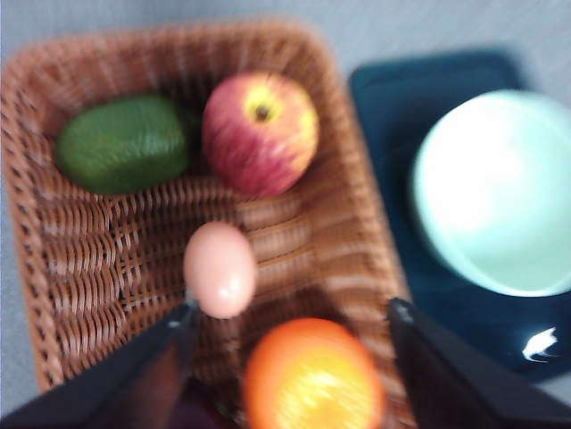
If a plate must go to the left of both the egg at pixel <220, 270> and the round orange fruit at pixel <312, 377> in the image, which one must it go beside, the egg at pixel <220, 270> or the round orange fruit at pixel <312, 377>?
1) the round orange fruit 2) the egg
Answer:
2)
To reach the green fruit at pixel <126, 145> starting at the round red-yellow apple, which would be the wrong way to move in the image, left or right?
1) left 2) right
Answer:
2)
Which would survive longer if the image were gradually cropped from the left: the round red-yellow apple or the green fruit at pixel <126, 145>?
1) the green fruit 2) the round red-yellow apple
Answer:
2)
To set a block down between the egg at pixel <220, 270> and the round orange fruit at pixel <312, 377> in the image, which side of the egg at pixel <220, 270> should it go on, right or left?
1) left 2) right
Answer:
2)
